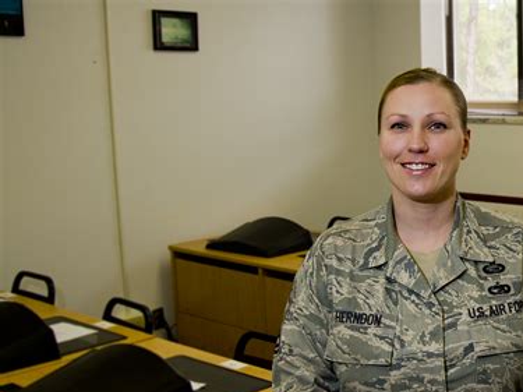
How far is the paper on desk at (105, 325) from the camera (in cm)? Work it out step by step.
Edges: (95, 322), (115, 327)
True span ≈ 7.7 cm
Span in the image = √((115 − 95)² + (327 − 322)²) = 21 px
Focal length ≈ 930 px
Distance from the camera = focal length × true span ÷ span in the image = 930 × 7.7 ÷ 21 = 341.0 cm
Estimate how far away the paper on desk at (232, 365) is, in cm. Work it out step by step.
Edges: (220, 363), (247, 365)
True span ≈ 8.6 cm
Span in the image = √((247 − 220)² + (365 − 363)²) = 27 px
Distance from the camera = focal length × true span ÷ span in the image = 930 × 8.6 ÷ 27 = 296.2 cm
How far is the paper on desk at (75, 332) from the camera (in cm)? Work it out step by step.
Edges: (56, 341), (96, 330)
True span ≈ 15.7 cm
Span in the image = √((96 − 56)² + (341 − 330)²) = 41 px
Distance from the camera = focal length × true span ÷ span in the image = 930 × 15.7 ÷ 41 = 356.1 cm
